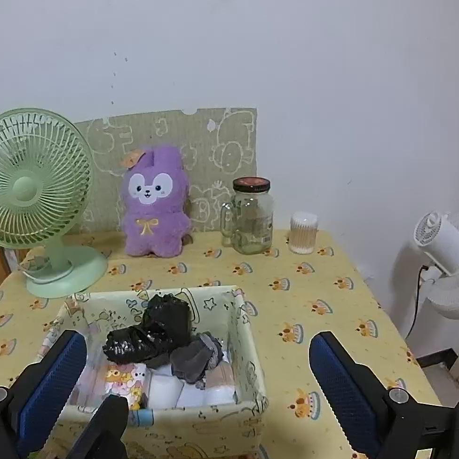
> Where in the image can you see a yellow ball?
The camera can't see the yellow ball from here.
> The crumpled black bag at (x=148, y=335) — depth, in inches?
By my estimate, the crumpled black bag at (x=148, y=335) is 11.0 inches from the camera.
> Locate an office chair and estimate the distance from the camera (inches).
I can't answer that: there isn't an office chair in the photo.
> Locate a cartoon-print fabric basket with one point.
(x=199, y=439)
